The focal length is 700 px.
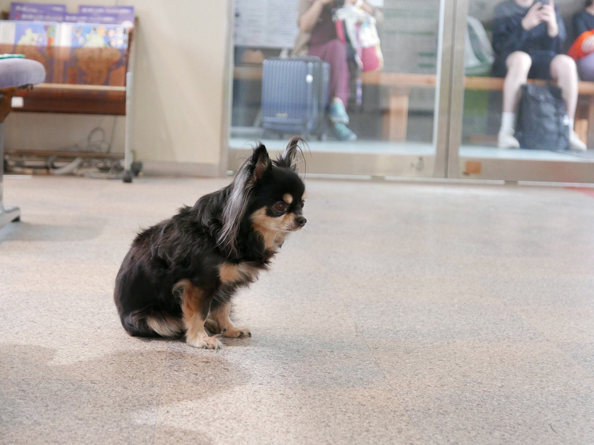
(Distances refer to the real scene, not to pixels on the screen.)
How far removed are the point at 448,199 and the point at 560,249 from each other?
1623mm

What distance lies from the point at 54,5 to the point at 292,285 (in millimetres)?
3816

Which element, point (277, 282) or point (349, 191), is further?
point (349, 191)

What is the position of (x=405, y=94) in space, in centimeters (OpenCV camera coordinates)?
(92, -109, 596)

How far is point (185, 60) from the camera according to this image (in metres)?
5.51

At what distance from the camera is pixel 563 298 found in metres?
2.45

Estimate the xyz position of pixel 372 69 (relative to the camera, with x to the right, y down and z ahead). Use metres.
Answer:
(0.64, -1.29, 5.93)

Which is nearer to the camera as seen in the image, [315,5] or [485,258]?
[485,258]

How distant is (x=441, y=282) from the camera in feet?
8.62

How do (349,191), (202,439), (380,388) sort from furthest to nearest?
1. (349,191)
2. (380,388)
3. (202,439)

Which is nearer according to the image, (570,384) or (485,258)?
(570,384)

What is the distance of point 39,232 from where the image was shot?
314 cm

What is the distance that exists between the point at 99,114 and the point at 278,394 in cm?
395

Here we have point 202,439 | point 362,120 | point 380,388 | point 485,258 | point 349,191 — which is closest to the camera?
point 202,439

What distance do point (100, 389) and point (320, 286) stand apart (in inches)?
44.6

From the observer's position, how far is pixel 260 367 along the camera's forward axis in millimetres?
1700

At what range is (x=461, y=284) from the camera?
2.62 m

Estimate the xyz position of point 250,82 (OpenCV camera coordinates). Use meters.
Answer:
(-0.39, -1.17, 5.87)

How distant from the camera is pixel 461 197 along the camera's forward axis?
16.3 ft

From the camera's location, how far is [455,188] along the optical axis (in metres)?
5.47

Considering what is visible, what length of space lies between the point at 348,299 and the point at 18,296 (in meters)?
1.06

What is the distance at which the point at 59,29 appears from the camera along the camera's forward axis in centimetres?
512

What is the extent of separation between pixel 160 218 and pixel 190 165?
6.81ft
